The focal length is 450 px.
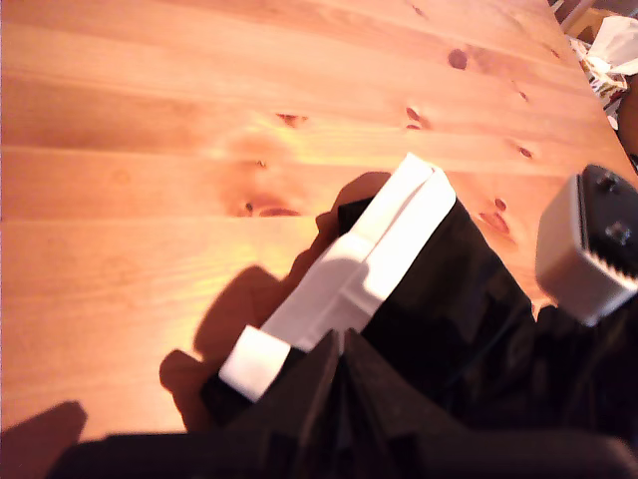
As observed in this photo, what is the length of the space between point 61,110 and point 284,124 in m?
0.162

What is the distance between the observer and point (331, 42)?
45.2cm

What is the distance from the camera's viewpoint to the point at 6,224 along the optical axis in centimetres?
25.2

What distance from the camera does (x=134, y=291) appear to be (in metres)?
0.270

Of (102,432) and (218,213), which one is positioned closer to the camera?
(102,432)

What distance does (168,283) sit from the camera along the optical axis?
0.281m

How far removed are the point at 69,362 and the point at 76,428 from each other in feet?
0.111

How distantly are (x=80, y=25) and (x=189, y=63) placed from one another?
7.7 cm

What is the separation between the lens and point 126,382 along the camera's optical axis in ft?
0.818

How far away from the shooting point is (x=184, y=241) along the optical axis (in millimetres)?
297

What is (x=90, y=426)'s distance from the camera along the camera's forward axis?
9.19 inches

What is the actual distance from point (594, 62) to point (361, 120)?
0.661 m

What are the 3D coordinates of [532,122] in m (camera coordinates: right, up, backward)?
(0.260, 0.163, -0.582)

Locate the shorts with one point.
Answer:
(469, 319)

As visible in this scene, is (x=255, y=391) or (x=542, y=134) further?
(x=542, y=134)

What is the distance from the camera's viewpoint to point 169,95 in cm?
33.7

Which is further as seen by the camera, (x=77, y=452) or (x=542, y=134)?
(x=542, y=134)

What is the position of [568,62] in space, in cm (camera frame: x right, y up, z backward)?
(37.5, 29.3, -71.3)
